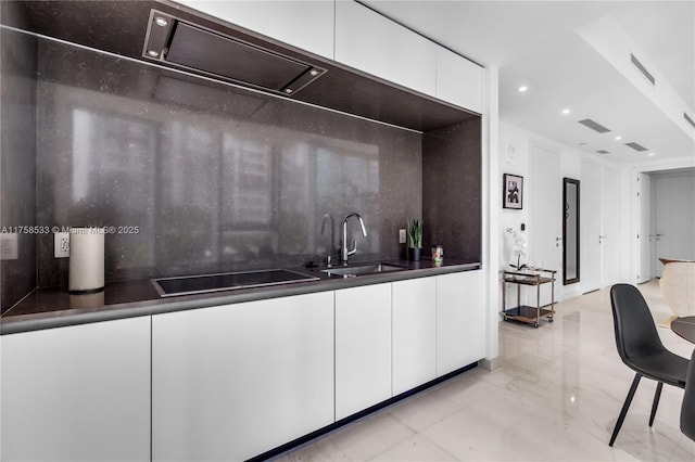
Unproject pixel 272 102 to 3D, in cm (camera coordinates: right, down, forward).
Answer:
(-50, -86, 221)

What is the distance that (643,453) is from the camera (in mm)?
1686

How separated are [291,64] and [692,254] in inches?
379

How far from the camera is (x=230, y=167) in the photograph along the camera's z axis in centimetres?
206

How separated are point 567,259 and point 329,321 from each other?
493cm

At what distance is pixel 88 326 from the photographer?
116 centimetres

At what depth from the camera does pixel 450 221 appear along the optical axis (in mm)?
2842

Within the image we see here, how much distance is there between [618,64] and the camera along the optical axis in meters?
2.76

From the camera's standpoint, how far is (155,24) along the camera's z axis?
56.9 inches

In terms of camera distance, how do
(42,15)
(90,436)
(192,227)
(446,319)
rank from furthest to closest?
(446,319), (192,227), (42,15), (90,436)

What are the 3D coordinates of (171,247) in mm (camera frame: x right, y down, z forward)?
(-989, 94, 1860)

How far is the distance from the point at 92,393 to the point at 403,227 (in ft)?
7.79

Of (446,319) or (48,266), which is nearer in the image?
(48,266)

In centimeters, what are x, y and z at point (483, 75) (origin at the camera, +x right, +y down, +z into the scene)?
(109, -124, 265)

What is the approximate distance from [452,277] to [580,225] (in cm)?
439

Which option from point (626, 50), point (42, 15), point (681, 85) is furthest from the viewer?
point (681, 85)

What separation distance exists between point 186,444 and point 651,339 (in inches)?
97.3

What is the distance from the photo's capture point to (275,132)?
7.32ft

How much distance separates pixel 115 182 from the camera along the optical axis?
171cm

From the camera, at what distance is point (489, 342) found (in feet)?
8.71

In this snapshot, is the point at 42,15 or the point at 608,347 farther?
the point at 608,347

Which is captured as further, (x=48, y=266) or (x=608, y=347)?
(x=608, y=347)

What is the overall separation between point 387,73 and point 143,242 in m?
1.70
